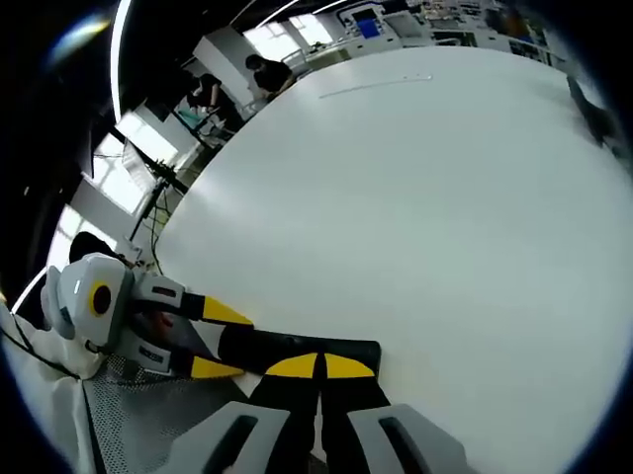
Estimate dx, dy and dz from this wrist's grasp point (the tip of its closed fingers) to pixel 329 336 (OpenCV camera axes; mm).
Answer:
(-3, 5, 18)

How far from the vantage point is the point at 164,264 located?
1.386 feet

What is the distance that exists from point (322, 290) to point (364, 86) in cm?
48.2

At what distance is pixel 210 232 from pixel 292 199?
7.30 inches

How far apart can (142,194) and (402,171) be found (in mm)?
923

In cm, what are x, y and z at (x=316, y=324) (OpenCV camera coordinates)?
(-0.2, 5.4, 15.5)

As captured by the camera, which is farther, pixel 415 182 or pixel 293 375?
pixel 415 182

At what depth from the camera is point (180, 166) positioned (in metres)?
1.54

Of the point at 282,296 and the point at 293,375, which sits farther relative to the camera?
the point at 282,296

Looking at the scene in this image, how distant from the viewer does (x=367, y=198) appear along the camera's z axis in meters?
0.19

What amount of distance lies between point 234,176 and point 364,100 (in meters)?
0.32

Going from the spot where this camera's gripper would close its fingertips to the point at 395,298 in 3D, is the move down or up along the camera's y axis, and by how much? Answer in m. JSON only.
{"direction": "up", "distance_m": 0.025}

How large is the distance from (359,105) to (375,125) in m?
0.11

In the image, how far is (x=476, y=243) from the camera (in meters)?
0.12

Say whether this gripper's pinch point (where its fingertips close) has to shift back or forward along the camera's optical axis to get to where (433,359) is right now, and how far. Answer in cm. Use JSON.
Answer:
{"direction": "back", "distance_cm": 2.5}

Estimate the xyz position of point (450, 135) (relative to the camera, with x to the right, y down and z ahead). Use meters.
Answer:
(0.151, -0.136, 0.175)

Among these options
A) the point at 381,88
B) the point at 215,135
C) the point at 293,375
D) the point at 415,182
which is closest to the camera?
the point at 293,375

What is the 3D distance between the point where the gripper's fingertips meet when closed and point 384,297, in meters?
0.04

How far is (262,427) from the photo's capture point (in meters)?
0.04

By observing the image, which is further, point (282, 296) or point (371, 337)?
point (282, 296)

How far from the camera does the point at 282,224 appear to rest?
9.27 inches

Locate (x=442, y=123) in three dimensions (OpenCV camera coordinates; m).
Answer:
(0.156, -0.164, 0.189)

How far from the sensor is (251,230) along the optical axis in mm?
264

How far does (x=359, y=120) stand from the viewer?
0.909ft

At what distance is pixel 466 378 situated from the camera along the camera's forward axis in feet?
0.28

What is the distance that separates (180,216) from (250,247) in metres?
0.45

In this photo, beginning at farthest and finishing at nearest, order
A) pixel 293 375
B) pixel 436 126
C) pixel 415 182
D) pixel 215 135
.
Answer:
pixel 215 135 → pixel 436 126 → pixel 415 182 → pixel 293 375
